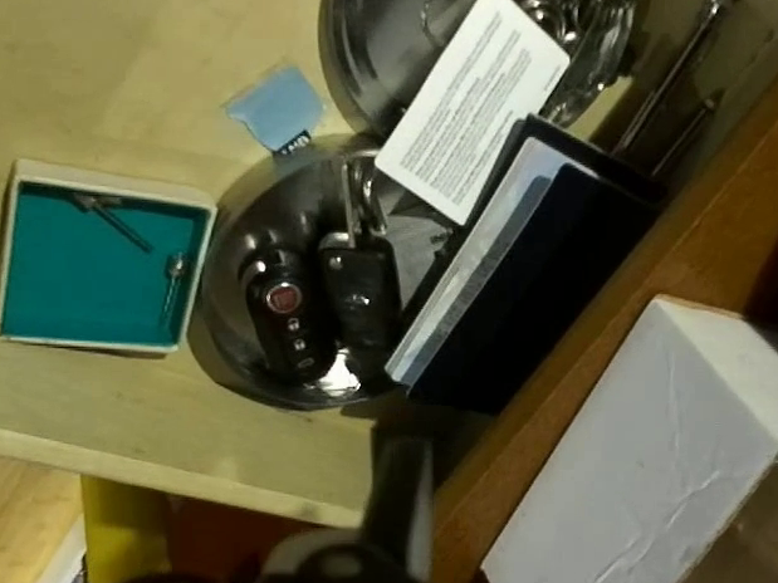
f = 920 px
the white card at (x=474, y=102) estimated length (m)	0.085
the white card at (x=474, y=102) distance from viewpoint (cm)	37.8
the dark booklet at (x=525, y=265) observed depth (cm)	39.6
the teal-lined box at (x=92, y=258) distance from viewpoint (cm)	36.5
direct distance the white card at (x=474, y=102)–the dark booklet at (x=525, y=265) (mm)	71
